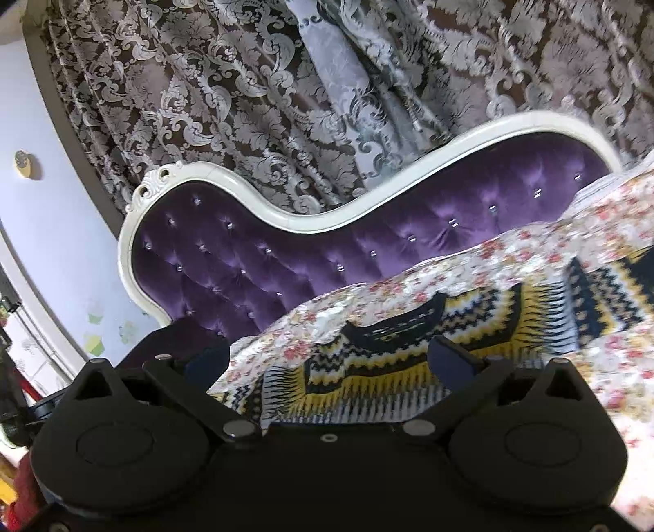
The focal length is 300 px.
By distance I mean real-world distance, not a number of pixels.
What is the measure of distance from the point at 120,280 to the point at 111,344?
0.202 meters

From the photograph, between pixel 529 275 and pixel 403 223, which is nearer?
pixel 529 275

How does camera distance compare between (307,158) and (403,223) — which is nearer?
(403,223)

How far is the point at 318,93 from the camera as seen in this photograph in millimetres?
531

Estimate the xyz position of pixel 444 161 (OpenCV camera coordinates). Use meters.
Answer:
(0.211, -0.202, 0.525)

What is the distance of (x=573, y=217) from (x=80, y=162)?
1368 mm

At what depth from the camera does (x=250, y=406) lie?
472 millimetres

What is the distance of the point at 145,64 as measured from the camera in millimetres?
576

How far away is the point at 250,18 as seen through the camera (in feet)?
1.454

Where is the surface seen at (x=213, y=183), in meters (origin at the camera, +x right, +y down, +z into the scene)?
(-0.305, -0.220, 0.732)

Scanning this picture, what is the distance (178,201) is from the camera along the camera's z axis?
2.426 ft

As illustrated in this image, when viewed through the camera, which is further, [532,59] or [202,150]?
[202,150]

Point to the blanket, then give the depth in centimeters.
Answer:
(531, 246), 42.9 centimeters

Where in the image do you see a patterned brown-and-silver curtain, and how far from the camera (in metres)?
(286, 102), 0.553 metres

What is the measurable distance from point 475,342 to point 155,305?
0.781 meters

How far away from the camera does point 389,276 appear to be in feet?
2.159

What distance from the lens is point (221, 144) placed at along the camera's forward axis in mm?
719

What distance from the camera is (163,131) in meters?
0.693

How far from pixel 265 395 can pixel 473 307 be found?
0.355 metres
